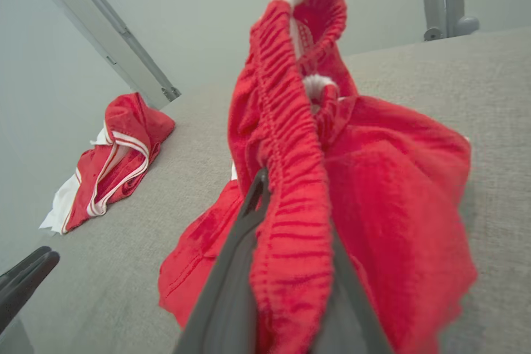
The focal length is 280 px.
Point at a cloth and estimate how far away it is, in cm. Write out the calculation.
Position in the image: (110, 171)
Endpoints: (69, 230), (147, 106)
Size in the image = √((147 − 69)² + (230 − 106)²) = 146 px
Real size ≈ 20.8 cm
Distance from the camera = focal length × real size ÷ size in the image = 280 × 20.8 ÷ 146 = 39.9 cm
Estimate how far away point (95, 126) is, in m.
0.98
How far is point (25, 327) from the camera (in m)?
0.31
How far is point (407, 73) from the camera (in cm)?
28.1
